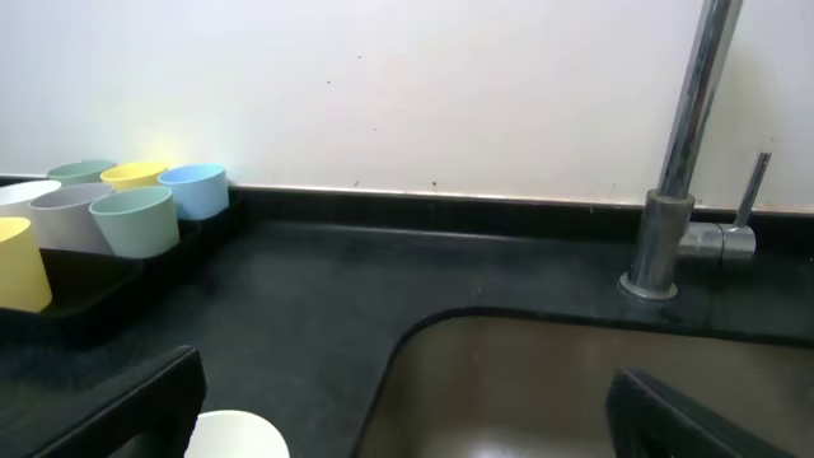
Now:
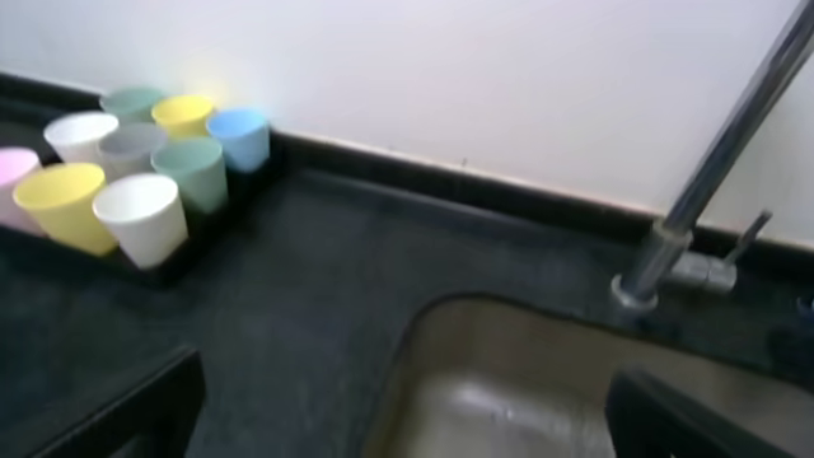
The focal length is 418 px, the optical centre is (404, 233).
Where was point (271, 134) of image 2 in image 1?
[230, 188]
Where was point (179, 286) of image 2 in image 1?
[113, 344]
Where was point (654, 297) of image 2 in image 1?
[671, 285]
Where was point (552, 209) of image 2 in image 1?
[537, 220]
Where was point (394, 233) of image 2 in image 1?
[369, 264]
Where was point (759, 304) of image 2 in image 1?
[790, 281]
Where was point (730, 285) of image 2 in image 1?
[751, 249]
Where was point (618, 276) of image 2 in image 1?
[625, 273]
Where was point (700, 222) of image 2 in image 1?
[695, 209]
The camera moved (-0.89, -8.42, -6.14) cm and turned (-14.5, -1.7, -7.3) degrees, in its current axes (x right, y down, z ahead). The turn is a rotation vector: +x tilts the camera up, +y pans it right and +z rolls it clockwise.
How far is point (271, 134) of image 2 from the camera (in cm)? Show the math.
In image 1: (230, 188)
Lens distortion: small
Without the rotation = (230, 188) rotated by (14.5, 1.7, 7.3) degrees = (247, 54)
Disparity in y = 54 - 134 = -80 px
Pixels from centre = 54 - 233 = -179 px
Depth = (focal length × move down - pixels from centre × move ahead) / disparity = (418 × (-8.42) - (-179) × (-6.14)) / (-80) = (-3519.56 - 1099.06) / (-80) = -4618.62 / (-80) = 57.7 cm
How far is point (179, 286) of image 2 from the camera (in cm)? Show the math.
In image 1: (113, 344)
Lens distortion: small
Without the rotation = (113, 344) rotated by (14.5, 1.7, 7.3) degrees = (133, 200)
Disparity in y = 200 - 286 = -86 px
Pixels from centre = 200 - 233 = -33 px
Depth = (focal length × move down - pixels from centre × move ahead) / disparity = (418 × (-8.42) - (-33) × (-6.14)) / (-86) = (-3519.56 - 202.62) / (-86) = -3722.18 / (-86) = 43.3 cm
